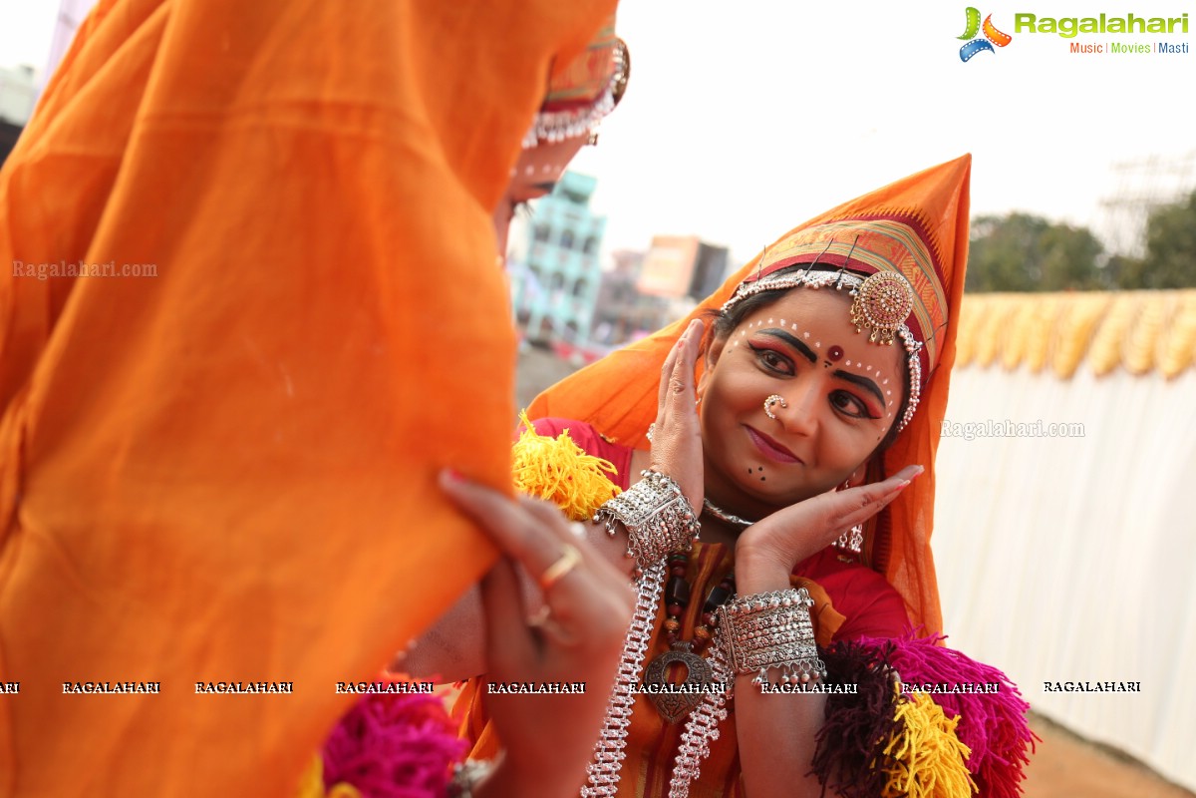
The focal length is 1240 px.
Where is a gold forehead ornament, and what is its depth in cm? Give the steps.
Position in the image: (881, 306)
Endpoints: (869, 340), (893, 274)
Size in pixels = sqrt((893 - 869)^2 + (340 - 274)^2) = 70 px
Actual size ≈ 5.0 cm
Distance = focal length * actual size / size in pixels = 1240 * 5.0 / 70 = 88.6 cm
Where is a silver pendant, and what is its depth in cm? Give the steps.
Position in the image: (662, 683)
Endpoints: (665, 720), (689, 642)
Size in pixels = sqrt((689 - 665)^2 + (720 - 642)^2) = 82 px
Actual size ≈ 5.4 cm
Distance = focal length * actual size / size in pixels = 1240 * 5.4 / 82 = 81.7 cm
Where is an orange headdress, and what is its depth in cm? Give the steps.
Position in the image: (856, 245)
Endpoints: (620, 439), (964, 267)
Size in pixels = sqrt((964 - 620)^2 + (439 - 267)^2) = 385 px
Actual size ≈ 29.6 cm
Distance = focal length * actual size / size in pixels = 1240 * 29.6 / 385 = 95.3 cm
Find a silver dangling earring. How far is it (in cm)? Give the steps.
Position in the image: (850, 535)
Endpoints: (849, 481), (851, 553)
Size in pixels = sqrt((851 - 849)^2 + (553 - 481)^2) = 72 px
Actual size ≈ 5.6 cm
Distance = focal length * actual size / size in pixels = 1240 * 5.6 / 72 = 96.4 cm
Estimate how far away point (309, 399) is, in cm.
51.1
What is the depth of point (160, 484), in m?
0.509
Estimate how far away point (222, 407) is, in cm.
51.0
